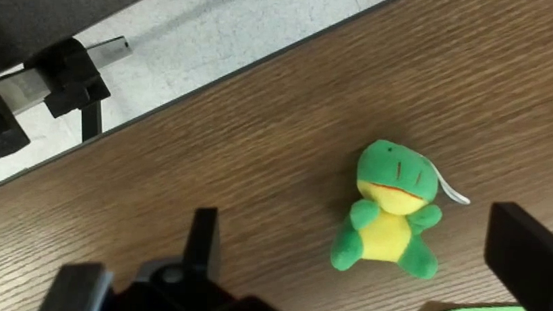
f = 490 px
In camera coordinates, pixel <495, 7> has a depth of 23cm.
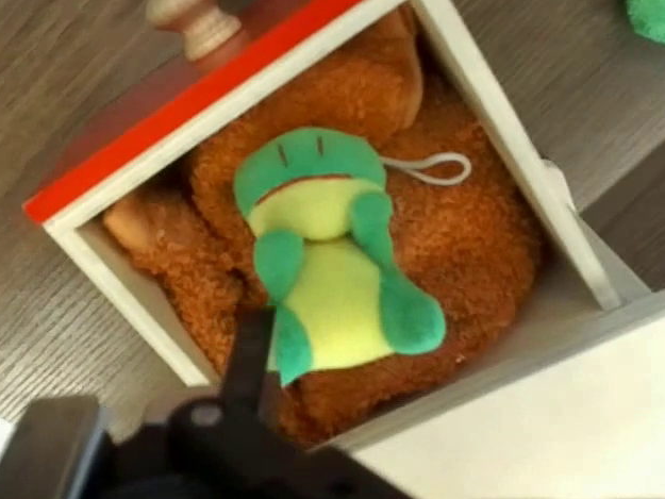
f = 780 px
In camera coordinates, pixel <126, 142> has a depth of 19cm.
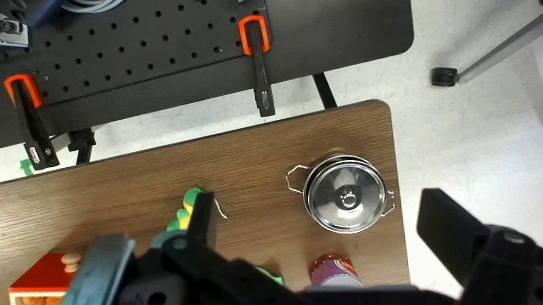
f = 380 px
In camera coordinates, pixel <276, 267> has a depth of 53cm.
